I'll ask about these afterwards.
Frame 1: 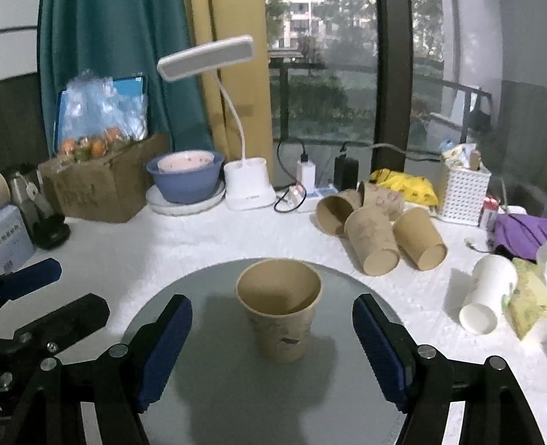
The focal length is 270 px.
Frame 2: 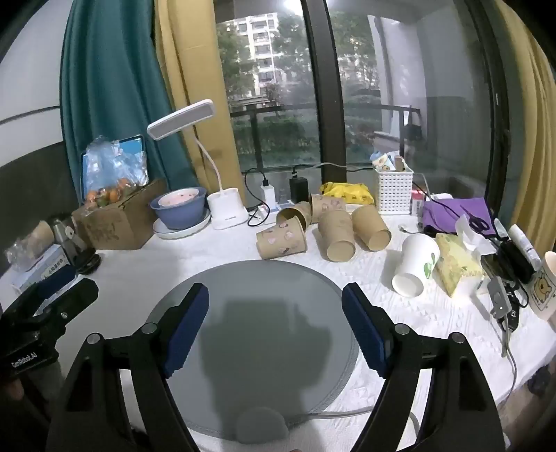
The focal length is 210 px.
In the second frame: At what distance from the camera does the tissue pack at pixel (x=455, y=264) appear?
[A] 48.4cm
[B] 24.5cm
B
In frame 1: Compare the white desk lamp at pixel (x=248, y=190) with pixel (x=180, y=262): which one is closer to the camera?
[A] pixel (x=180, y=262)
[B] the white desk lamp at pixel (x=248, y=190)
A
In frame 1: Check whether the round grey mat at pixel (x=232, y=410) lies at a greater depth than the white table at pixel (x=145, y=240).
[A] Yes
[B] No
B
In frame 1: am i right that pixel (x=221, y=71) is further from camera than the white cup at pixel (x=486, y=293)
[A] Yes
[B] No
A
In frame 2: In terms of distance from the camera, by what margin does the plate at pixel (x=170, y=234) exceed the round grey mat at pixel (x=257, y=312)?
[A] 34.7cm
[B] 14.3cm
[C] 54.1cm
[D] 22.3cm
D
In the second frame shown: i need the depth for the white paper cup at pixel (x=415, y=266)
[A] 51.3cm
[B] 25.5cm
B
